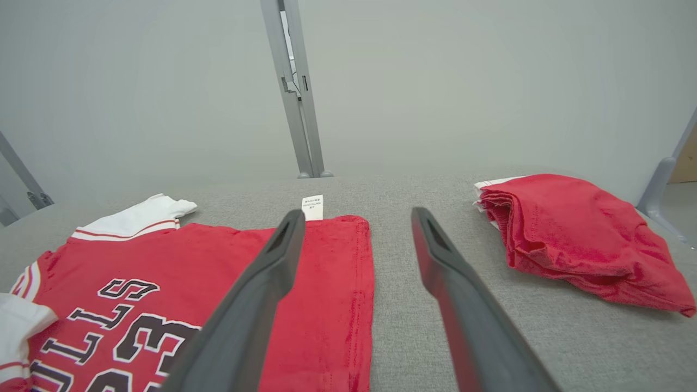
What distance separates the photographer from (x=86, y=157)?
0.832 m

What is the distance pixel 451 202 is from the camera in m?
0.361

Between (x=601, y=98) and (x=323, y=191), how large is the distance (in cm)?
71.3

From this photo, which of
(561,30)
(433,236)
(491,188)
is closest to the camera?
(433,236)

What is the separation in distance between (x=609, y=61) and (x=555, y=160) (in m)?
0.248

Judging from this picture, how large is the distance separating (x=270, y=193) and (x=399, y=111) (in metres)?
0.409

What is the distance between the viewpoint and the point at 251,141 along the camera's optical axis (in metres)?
0.757

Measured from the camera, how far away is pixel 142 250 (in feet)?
1.037

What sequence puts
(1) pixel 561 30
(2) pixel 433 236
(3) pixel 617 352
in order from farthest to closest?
(1) pixel 561 30 → (3) pixel 617 352 → (2) pixel 433 236

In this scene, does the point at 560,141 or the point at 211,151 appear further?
the point at 211,151

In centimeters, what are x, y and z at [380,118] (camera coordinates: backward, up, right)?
(-69.0, 19.8, 8.7)

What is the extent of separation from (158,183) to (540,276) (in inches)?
39.65

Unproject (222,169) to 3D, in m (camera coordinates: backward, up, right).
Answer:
(-0.811, 0.078, -0.377)

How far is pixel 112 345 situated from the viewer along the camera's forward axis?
0.735ft

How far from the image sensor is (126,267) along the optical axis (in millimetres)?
296

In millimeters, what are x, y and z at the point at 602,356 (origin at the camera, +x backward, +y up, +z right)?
(-183, -117, 184)

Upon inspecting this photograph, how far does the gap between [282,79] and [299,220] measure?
65.0 centimetres

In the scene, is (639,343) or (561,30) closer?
(639,343)

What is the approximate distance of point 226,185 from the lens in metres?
0.492

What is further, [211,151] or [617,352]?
[211,151]

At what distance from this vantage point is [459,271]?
76 millimetres

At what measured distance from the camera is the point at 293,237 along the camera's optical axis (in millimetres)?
93

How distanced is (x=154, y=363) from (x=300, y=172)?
24.48 inches
